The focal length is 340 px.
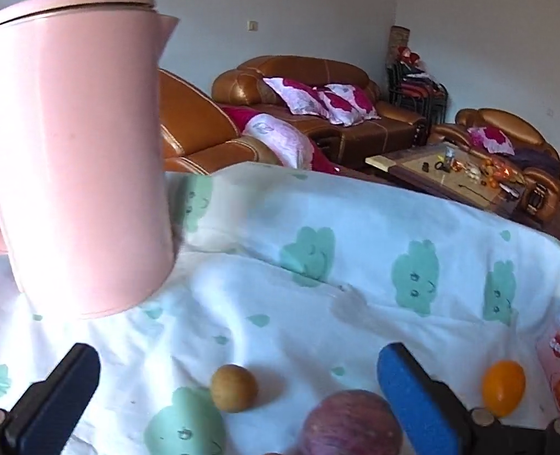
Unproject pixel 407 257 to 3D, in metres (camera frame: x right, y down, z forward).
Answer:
(0.110, 0.024, 0.272)

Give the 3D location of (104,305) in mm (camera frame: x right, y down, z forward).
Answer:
(-122, 54, 208)

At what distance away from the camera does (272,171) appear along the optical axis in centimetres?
31.0

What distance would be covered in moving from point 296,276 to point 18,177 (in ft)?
0.689

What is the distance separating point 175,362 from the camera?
183 mm

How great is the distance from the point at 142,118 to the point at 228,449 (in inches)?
7.76

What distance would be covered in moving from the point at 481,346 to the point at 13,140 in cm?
35.2

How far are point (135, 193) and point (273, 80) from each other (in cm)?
236.4

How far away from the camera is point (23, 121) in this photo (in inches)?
5.41

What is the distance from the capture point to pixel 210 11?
82.80 inches

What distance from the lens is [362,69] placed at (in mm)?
3669

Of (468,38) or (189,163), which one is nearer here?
(189,163)

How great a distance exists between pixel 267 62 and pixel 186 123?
1.767 m

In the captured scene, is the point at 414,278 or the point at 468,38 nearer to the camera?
the point at 414,278

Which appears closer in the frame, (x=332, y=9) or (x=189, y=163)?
(x=189, y=163)

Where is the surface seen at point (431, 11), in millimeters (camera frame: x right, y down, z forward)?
(2079, -2840, 3412)

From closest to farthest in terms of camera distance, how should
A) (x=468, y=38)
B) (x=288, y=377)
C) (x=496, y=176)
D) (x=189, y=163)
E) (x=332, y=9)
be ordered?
(x=288, y=377), (x=189, y=163), (x=496, y=176), (x=332, y=9), (x=468, y=38)

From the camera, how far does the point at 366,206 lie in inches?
11.20

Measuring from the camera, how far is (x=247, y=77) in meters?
2.309

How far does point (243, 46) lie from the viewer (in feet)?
8.061

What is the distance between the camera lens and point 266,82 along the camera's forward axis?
2321 mm

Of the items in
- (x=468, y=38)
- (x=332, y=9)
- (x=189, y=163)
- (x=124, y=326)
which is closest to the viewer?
(x=124, y=326)

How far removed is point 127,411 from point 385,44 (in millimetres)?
4741
